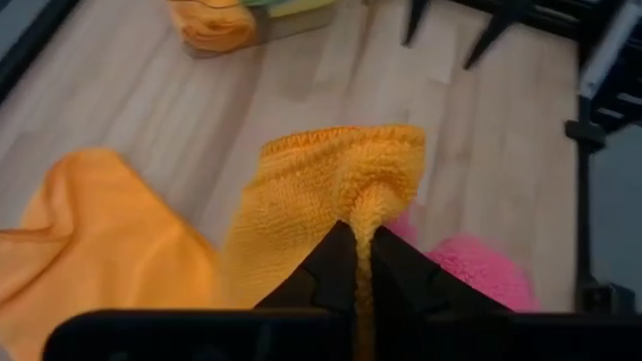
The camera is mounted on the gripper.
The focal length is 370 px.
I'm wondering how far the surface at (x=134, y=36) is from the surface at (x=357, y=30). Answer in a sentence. The segment joining the surface at (x=357, y=30) and the surface at (x=134, y=36) has a length of 309 mm.
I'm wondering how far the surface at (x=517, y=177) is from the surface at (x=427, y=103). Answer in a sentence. The segment joining the surface at (x=427, y=103) and the surface at (x=517, y=177) has a length of 155 mm.
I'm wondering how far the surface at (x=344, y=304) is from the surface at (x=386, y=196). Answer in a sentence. The segment joining the surface at (x=386, y=196) and the surface at (x=344, y=304) has a length of 50 mm.
